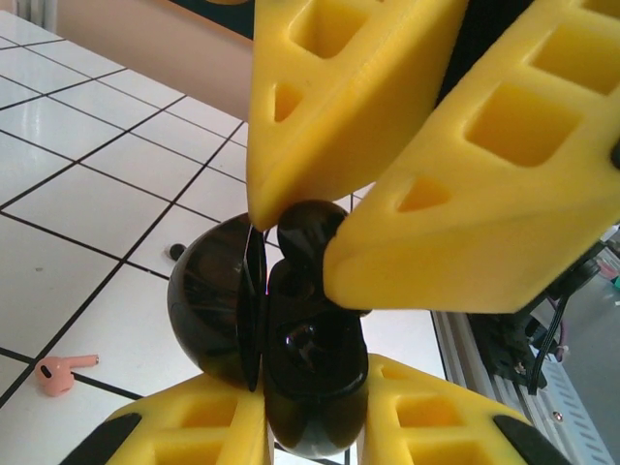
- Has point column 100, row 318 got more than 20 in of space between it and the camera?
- No
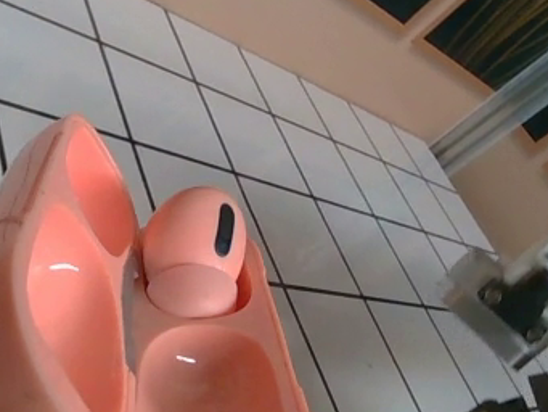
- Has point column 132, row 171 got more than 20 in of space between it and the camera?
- No
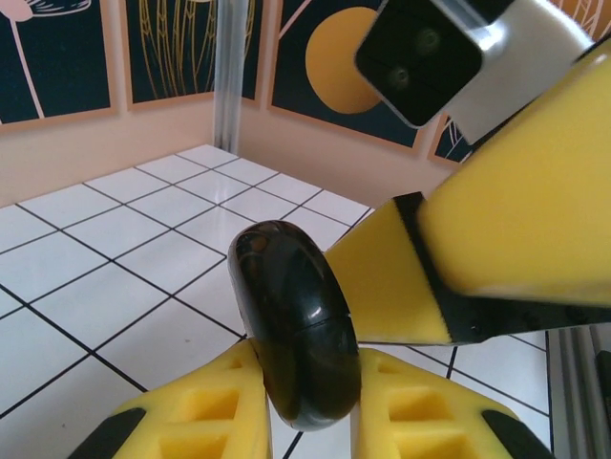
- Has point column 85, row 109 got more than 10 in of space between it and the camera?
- Yes
